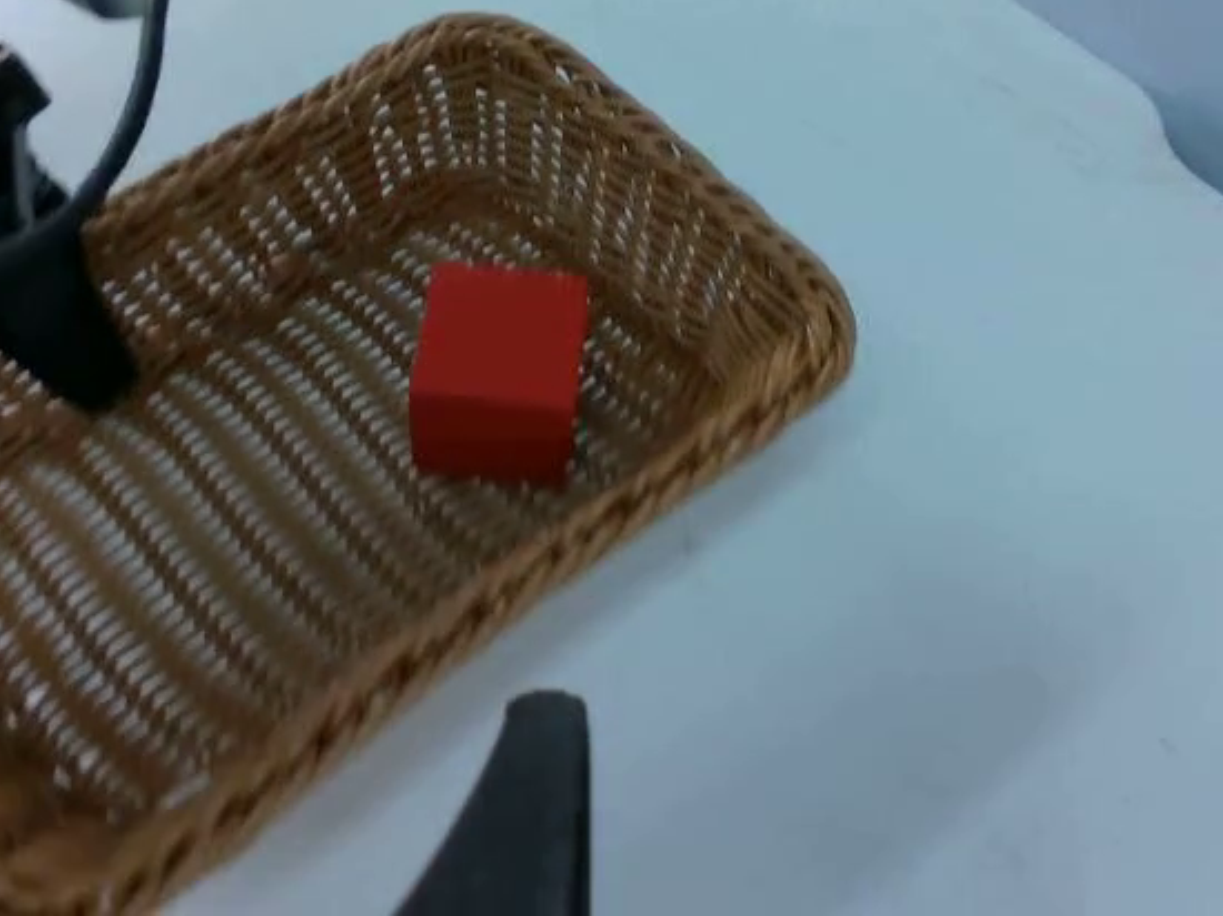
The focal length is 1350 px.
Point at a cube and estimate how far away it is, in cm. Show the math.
Pixel: (494, 372)
Endpoints: (483, 479), (509, 268)
Apparent size = √((509 - 483)² + (479 - 268)²) = 213 px
Physical size ≈ 8.5 cm
Depth = focal length · physical size / apparent size = 1350 · 8.5 / 213 = 53.9 cm
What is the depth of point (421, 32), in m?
0.585
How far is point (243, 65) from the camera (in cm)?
70.6
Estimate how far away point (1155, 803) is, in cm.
49.6
